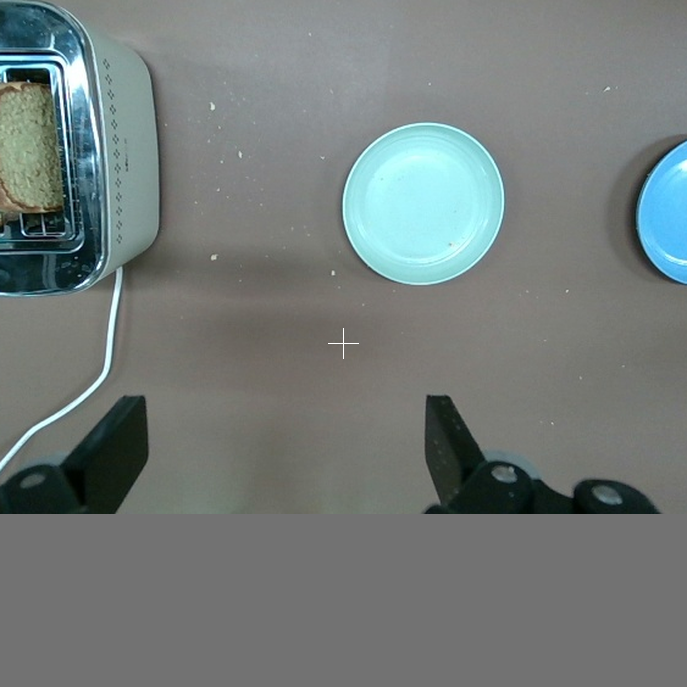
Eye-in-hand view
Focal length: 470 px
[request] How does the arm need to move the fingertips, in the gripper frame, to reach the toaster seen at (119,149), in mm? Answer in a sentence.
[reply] Expressed in the hand's own frame, the displacement to the toaster seen at (119,149) is 173 mm left, 110 mm up and 279 mm forward.
